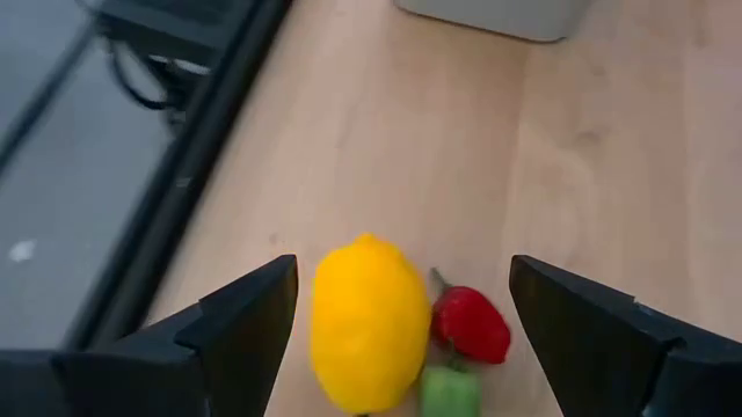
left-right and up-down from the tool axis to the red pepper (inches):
right by 1.2 / down by 1.7
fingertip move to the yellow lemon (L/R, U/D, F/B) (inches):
left by 0.5 / down by 0.7 / forward by 0.6
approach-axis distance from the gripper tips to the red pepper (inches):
1.3
